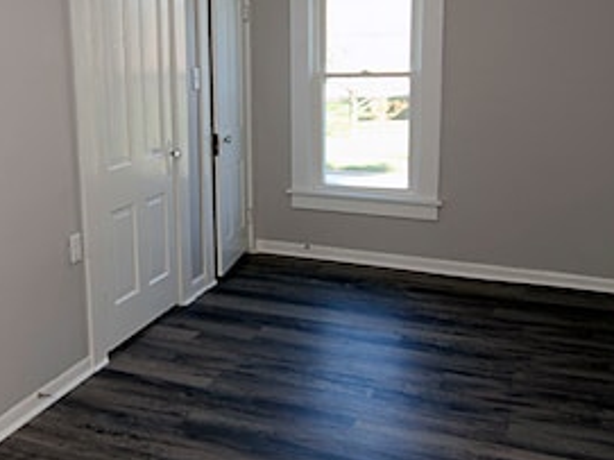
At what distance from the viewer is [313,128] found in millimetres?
5196

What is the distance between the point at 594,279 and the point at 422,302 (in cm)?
108

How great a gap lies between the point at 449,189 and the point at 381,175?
0.45m

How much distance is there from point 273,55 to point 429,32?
1024mm

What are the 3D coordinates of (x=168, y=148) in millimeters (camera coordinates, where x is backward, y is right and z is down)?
(-4047, -743, -437)

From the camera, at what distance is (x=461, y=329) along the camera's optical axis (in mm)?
4198

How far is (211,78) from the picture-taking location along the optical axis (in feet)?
14.9

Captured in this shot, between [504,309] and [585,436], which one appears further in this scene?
[504,309]

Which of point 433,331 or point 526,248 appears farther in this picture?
point 526,248

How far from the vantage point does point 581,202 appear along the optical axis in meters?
4.79

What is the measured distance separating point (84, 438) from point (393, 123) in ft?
9.62

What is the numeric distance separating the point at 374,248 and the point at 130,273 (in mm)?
1951

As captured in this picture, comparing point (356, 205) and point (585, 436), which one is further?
point (356, 205)

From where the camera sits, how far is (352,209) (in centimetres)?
526

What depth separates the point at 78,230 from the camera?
11.0ft

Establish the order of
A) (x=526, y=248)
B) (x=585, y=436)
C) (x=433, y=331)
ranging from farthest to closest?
(x=526, y=248) > (x=433, y=331) > (x=585, y=436)

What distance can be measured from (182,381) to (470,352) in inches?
55.5

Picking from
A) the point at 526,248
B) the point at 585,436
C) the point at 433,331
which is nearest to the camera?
the point at 585,436

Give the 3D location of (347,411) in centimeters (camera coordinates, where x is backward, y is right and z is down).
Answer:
(-328, 15, 74)

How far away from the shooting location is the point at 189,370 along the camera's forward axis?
11.9 feet

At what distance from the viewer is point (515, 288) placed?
4.89 metres

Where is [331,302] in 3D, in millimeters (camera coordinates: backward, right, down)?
(-4550, 128, 412)

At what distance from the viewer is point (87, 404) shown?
3249 millimetres
